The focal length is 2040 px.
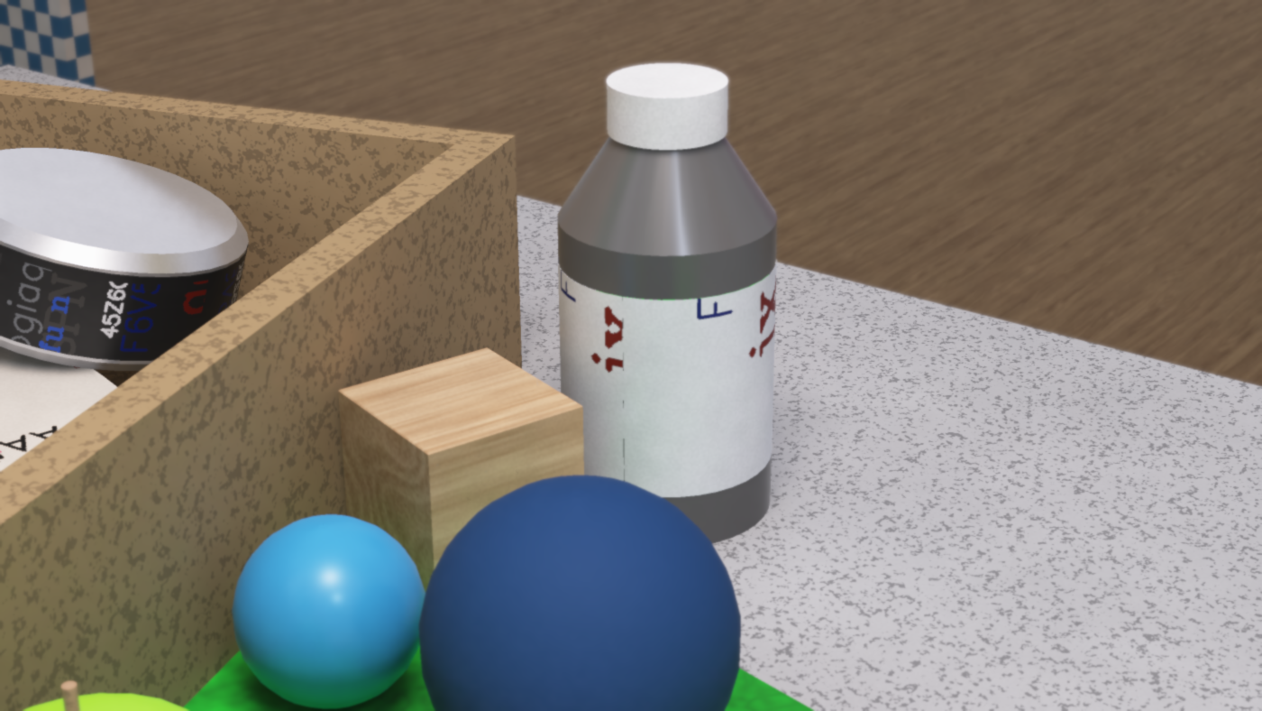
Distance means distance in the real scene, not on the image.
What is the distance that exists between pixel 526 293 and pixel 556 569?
29.7cm

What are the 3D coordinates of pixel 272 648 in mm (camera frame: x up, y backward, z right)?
(-63, -438, -77)

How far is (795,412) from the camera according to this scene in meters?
0.600

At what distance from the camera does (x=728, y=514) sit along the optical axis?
1.734 feet

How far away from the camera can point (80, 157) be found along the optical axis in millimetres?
602

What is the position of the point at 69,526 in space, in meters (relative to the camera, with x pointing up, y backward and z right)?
(-0.034, -0.407, -0.112)

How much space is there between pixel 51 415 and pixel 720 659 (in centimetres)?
21.2

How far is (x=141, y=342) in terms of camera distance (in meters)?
0.553

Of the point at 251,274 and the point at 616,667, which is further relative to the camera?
the point at 251,274

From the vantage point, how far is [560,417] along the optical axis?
498mm

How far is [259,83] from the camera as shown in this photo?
4.197 metres

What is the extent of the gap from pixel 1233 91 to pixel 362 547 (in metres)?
3.916

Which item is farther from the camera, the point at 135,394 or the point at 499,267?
the point at 499,267

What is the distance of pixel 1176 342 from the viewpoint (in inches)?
116.97

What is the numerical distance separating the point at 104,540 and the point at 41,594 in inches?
0.86

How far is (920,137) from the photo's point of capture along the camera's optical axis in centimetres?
384.7

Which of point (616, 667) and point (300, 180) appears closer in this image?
point (616, 667)

